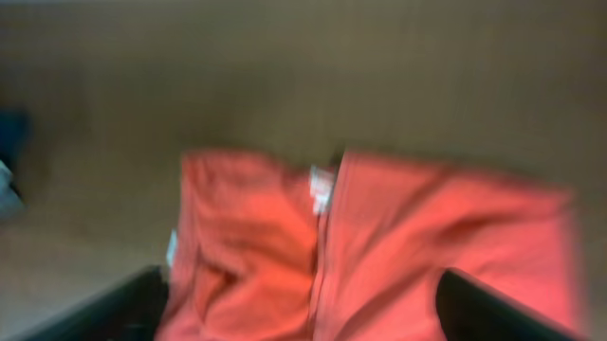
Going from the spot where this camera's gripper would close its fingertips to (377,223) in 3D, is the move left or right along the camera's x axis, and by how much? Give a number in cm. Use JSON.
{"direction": "right", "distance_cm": 8.2}

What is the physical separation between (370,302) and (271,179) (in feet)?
0.551

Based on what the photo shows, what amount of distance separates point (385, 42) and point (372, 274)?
306 mm

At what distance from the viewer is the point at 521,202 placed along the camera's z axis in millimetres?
307

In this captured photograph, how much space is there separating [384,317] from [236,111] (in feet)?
1.023

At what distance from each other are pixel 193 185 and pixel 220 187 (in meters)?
0.035

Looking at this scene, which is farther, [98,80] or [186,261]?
[98,80]

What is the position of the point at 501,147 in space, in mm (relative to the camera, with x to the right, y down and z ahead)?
(233, -26, 355)

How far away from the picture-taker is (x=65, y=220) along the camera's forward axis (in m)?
0.424

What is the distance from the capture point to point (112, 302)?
6.9cm

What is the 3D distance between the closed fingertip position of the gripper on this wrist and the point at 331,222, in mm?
242

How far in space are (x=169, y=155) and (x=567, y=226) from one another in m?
0.481

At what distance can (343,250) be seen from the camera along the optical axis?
323mm

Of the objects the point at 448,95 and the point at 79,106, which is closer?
the point at 448,95

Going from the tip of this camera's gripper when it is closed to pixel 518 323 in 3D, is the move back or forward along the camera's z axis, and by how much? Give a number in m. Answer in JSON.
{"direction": "back", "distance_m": 0.033}

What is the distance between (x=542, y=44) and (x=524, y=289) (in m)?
0.300

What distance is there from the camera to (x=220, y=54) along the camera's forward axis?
463 millimetres

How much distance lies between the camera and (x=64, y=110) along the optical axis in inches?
19.03

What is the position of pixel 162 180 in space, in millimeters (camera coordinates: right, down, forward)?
(-187, 15, 416)

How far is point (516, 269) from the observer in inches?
11.51

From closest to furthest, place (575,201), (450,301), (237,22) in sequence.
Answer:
(450,301) < (575,201) < (237,22)

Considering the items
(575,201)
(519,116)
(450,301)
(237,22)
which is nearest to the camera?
(450,301)

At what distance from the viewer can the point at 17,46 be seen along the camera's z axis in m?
0.544

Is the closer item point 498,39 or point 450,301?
point 450,301

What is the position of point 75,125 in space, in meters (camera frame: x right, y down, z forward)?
(-0.348, -0.068, 0.470)

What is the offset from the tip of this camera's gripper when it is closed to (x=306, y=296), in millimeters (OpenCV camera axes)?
(7, 100, 230)

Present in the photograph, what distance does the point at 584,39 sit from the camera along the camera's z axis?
376 mm
